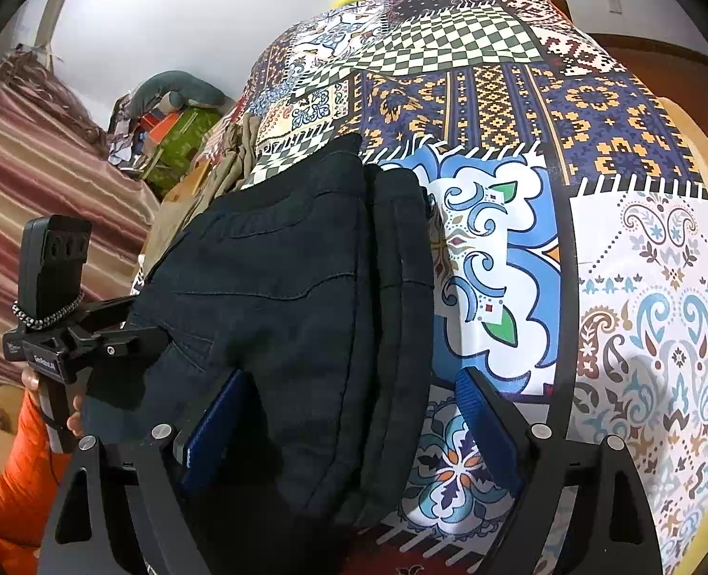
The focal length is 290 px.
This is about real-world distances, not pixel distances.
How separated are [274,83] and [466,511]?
608 mm

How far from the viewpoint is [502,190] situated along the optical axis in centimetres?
13.5

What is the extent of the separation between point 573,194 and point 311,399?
0.152 metres

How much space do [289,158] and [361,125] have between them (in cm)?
7.6

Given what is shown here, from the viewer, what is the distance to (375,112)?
0.206 m

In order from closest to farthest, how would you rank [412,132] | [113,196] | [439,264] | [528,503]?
[528,503] → [439,264] → [412,132] → [113,196]

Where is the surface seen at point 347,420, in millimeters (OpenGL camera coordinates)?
(-2, -43, -88)

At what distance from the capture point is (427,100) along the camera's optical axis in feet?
0.629

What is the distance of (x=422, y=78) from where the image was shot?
0.683 feet

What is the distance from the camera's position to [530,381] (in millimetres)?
96

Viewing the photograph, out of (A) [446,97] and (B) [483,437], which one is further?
(A) [446,97]

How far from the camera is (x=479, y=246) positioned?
0.126m

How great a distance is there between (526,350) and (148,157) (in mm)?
1803

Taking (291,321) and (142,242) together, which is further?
(142,242)

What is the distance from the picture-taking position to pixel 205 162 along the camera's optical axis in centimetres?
73.1

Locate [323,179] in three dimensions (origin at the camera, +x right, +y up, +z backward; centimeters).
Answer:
(-1.4, 4.9, -12.5)

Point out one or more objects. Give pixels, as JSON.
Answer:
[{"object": "bedspread", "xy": [642, 290]}, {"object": "striped cloth", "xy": [51, 172]}]

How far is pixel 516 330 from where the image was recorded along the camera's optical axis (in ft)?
0.350
